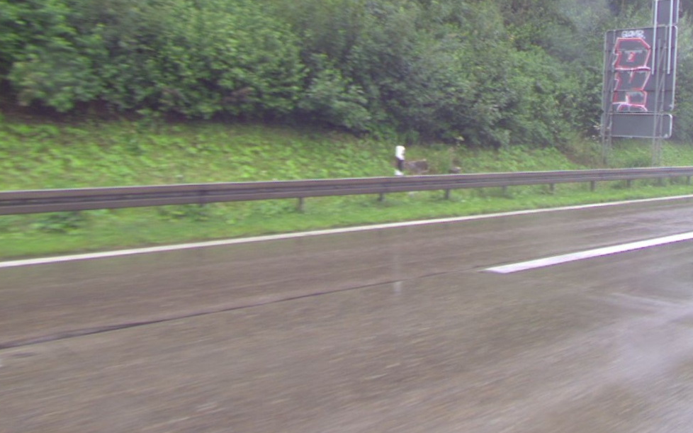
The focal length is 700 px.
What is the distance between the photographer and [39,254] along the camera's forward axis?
29.2 feet

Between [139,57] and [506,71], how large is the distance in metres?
12.5

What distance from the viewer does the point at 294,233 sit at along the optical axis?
438 inches

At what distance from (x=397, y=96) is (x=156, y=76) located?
7449 millimetres

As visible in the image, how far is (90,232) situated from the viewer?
9.94 metres

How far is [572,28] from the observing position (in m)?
30.6

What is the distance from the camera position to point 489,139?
2258 cm

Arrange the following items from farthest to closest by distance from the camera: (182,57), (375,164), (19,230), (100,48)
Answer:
(375,164)
(182,57)
(100,48)
(19,230)

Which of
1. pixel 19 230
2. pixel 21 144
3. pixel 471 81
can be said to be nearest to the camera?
pixel 19 230

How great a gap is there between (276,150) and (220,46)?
2.69 m

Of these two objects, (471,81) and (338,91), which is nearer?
(338,91)

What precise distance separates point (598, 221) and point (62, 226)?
921 cm

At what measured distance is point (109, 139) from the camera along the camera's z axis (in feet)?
47.6

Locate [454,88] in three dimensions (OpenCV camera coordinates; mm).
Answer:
(3213, -3684, 20697)

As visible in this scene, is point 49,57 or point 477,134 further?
point 477,134

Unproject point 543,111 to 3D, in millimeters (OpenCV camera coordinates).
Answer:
(7002, -3584, 24778)

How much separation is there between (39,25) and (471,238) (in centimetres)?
947

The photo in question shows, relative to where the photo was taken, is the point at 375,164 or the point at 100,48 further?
the point at 375,164

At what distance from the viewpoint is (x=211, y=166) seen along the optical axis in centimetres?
1489

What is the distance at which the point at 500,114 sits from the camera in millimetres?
20996

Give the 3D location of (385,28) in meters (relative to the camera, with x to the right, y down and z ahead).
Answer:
(1.14, -5.30, 20.27)

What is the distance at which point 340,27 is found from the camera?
59.1ft

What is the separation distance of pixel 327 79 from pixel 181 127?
426 cm
